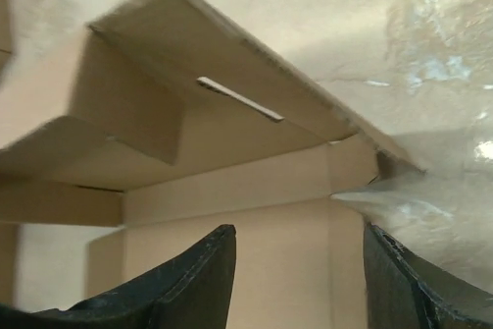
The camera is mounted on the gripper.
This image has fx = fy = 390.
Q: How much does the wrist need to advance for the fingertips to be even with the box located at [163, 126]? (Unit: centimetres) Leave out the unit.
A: 1.5
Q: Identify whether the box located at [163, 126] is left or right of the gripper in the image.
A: left
